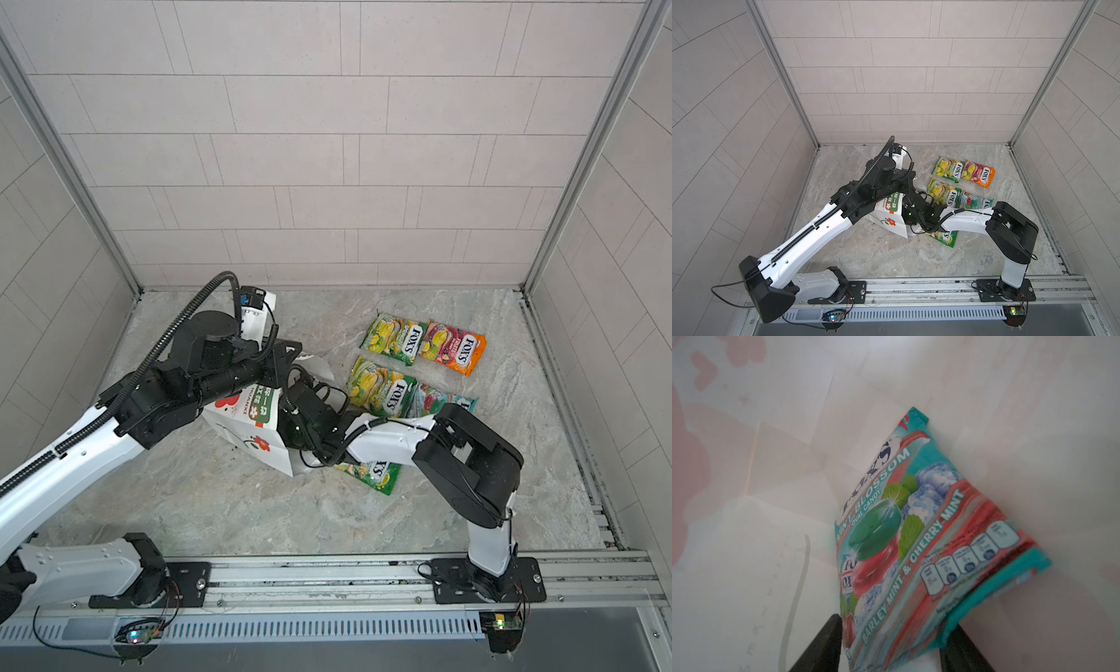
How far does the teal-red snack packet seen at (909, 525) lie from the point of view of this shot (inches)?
Depth: 3.9 in.
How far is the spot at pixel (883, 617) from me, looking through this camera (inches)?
I'd estimate 3.6 in.
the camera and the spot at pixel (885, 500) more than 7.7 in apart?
no
